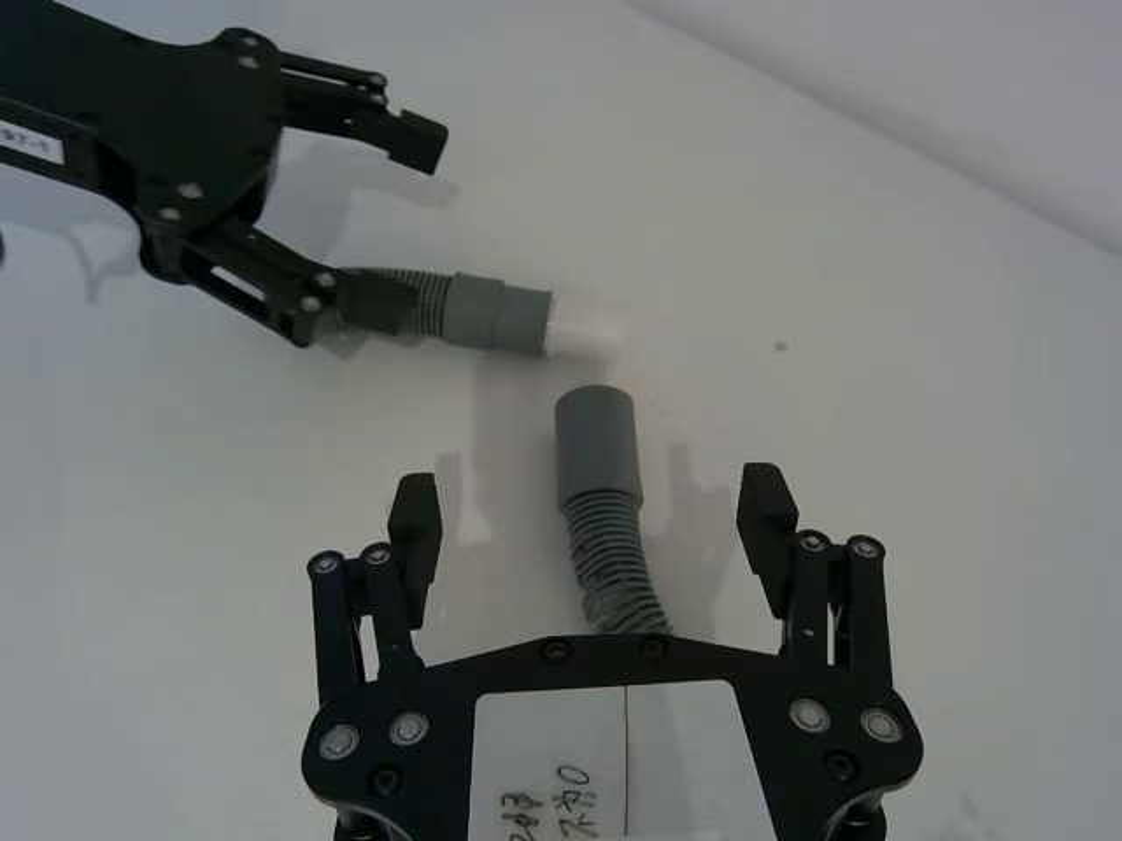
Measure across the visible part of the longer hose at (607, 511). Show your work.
True size ≈ 2.2 cm
Opposite edges: (565, 519), (641, 506)
Size in pixels = sqrt((641 - 565)^2 + (519 - 506)^2) = 77 px
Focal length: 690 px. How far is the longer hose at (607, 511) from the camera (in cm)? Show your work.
Distance = focal length * true size / size in pixels = 690 * 2.2 / 77 = 19.7 cm
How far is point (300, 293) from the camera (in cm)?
18.2
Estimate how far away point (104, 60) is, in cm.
17.2
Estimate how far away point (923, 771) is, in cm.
18.6
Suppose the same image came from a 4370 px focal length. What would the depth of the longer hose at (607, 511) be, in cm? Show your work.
Distance = focal length * true size / size in pixels = 4370 * 2.2 / 77 = 124.9 cm
